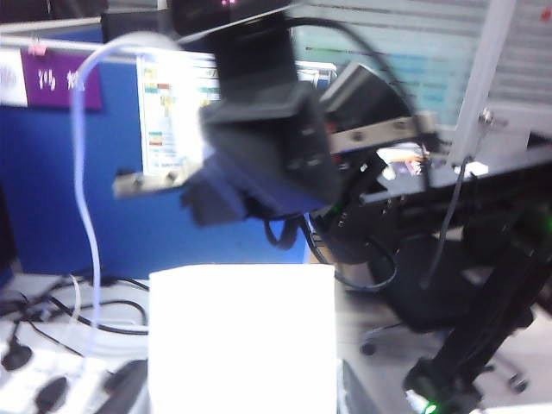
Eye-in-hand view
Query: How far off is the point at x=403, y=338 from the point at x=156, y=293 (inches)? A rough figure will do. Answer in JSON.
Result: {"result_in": 73}
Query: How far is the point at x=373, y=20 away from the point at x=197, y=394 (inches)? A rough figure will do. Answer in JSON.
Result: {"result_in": 82}
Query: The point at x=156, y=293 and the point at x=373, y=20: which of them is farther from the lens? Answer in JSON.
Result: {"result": "point at x=373, y=20"}
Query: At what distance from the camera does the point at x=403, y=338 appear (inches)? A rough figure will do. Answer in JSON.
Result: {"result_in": 69}
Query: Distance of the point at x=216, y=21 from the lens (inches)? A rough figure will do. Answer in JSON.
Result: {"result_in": 8}
